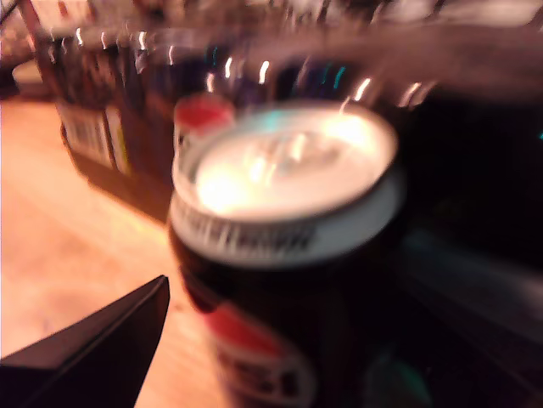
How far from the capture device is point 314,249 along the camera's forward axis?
7.8cm

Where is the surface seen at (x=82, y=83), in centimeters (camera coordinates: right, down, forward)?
(-12.2, -7.7, 24.2)

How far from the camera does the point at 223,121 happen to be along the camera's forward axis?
0.17 m

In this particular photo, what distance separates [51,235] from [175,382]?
0.16m

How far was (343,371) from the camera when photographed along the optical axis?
0.326 ft

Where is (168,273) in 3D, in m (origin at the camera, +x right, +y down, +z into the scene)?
(-0.064, 0.039, 0.226)

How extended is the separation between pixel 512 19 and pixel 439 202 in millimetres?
112

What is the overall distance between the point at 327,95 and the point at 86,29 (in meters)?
0.19

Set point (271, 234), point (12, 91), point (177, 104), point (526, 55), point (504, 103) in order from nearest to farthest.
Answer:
point (271, 234) < point (504, 103) < point (526, 55) < point (177, 104) < point (12, 91)

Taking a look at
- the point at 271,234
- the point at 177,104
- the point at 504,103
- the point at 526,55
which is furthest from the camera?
the point at 177,104

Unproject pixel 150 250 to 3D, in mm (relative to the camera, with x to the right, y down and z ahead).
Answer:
(-81, 28, 244)

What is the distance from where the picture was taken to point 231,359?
0.10m

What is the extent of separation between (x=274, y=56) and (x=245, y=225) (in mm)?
99

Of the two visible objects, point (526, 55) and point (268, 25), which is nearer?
point (526, 55)

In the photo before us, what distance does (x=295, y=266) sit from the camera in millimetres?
78

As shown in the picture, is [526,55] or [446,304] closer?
[446,304]

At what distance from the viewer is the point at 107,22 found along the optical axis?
0.862 feet

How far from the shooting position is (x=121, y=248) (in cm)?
24.9

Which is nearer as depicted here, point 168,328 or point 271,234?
point 271,234

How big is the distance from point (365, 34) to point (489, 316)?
0.12 m

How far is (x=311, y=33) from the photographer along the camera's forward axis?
182mm

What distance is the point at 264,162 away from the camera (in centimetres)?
9.5
